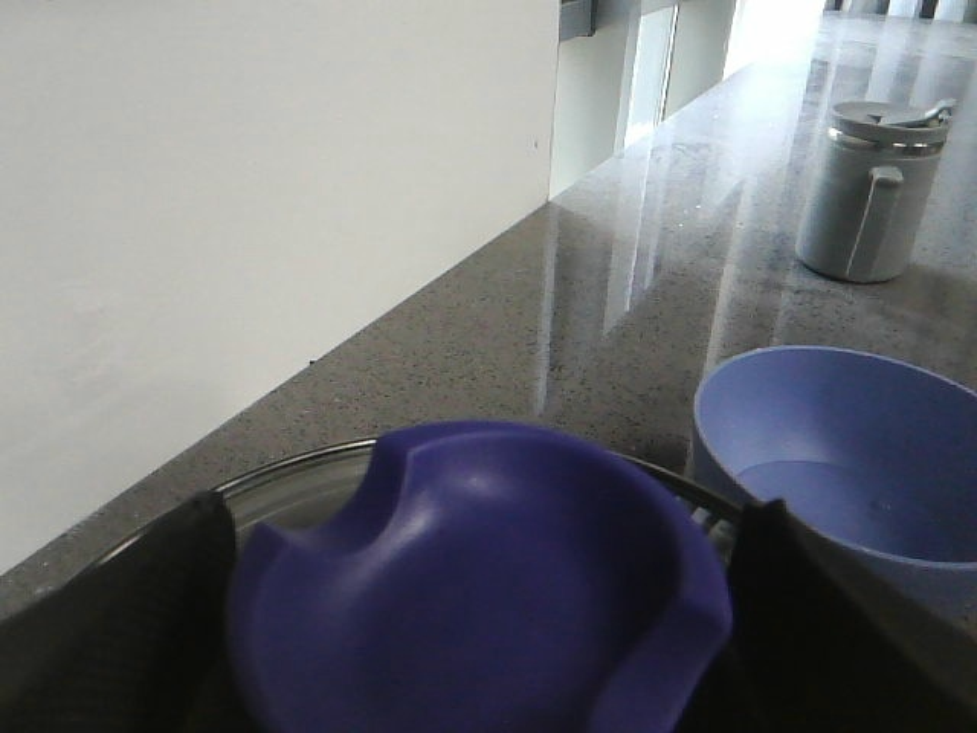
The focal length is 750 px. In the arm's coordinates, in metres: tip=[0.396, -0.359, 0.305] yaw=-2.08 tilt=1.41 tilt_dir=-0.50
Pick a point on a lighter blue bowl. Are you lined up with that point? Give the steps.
Lighter blue bowl: pixel (852, 435)
Going straight down, the gripper lands at: (486, 549)
Error right in the image: about 0.192 m
Error up in the image: about 0.232 m
Image right, in the arm's axes = (cos(yaw), sin(yaw)) = (cos(-2.08), sin(-2.08)) = (-0.487, -0.873)
Image up, in the arm's axes = (-sin(yaw), cos(yaw)) = (0.873, -0.487)
Move = error right * image right + error up * image up = 0.192 * (-0.487, -0.873) + 0.232 * (0.873, -0.487) = (0.109, -0.281) m
Target = tip + move = (0.396, -0.359) + (0.109, -0.281) = (0.505, -0.640) m
Length of the move = sqrt(0.109^2 + (-0.281)^2) = 0.301 m
Lined up (within 0.02 m)? 0.301 >= 0.02, so no
